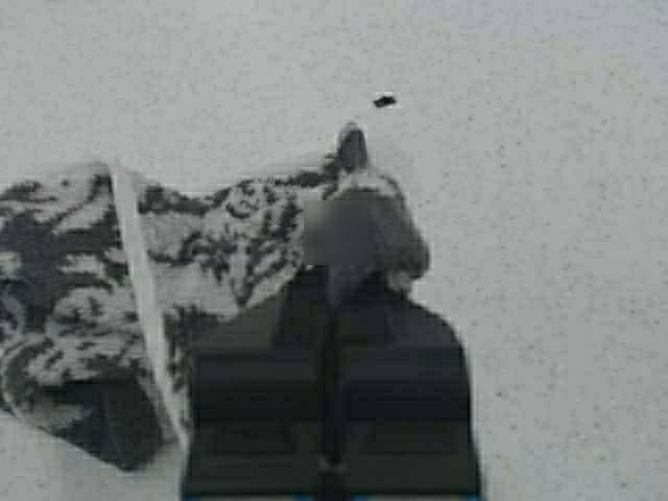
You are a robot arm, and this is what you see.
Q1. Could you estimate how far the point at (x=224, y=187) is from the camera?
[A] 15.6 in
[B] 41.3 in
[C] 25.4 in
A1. A

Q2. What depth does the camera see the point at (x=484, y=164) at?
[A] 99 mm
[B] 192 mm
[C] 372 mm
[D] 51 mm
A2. C

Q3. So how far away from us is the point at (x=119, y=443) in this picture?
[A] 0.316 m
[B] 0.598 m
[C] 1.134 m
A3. A

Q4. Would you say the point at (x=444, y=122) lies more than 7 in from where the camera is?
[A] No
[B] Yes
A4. B

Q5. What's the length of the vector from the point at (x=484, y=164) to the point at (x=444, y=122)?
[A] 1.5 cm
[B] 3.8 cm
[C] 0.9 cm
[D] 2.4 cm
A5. B

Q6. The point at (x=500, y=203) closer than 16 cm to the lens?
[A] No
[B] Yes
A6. A

